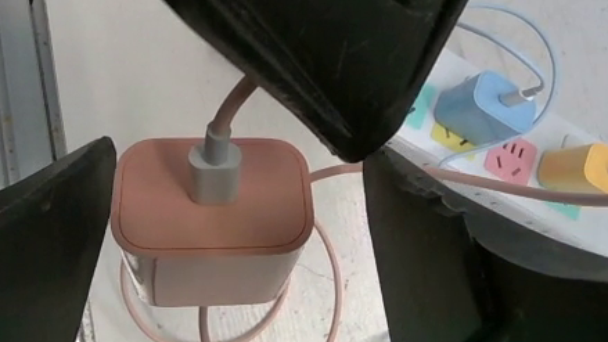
Q1. If the robot visits the white power strip first and then the blue plug at x=484, y=110, which way does it travel between them, left or right?
A1. left

Q2. To drag a cursor across this photo from the white power strip to the blue plug at x=484, y=110, which way would you move the mouse, right or left?
A2. left

Q3. Which way should I slide the crop box to centre the yellow plug at x=569, y=169, right or left?
A3. right

Q4. When the gripper slides sideways to push the yellow plug at x=569, y=169, which side of the gripper trails, left or right, from the camera's view?
A4. left

